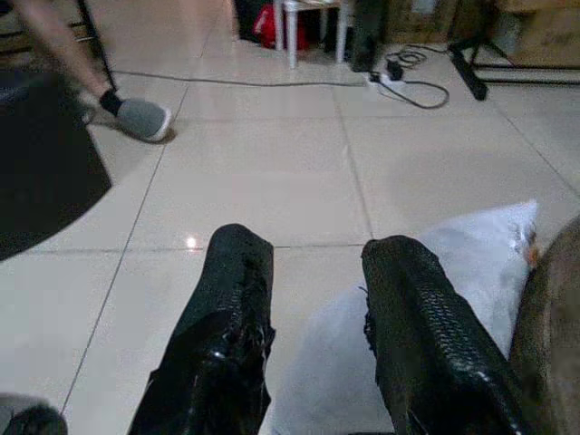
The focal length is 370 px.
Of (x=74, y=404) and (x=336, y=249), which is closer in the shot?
(x=74, y=404)

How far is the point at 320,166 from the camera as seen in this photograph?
1.022 m

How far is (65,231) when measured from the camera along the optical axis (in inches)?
35.27

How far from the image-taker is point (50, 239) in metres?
0.883

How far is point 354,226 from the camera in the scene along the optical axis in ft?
2.844

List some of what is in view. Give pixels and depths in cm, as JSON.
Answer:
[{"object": "pillow", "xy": [476, 264], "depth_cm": 32.8}]

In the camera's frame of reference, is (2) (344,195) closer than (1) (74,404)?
No

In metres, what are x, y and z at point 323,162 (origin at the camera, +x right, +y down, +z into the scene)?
(0.092, -0.143, 1.034)

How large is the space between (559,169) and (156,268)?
1054 mm

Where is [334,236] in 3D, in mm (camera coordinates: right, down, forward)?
(100, 51, 848)

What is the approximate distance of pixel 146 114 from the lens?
3.638 feet

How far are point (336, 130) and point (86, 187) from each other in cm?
71.8

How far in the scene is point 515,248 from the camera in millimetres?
339

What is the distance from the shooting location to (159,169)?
103.7 cm

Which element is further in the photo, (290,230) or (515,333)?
(290,230)

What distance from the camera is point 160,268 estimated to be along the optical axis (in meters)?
0.806

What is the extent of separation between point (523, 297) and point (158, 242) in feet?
2.448

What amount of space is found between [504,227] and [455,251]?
6.2cm
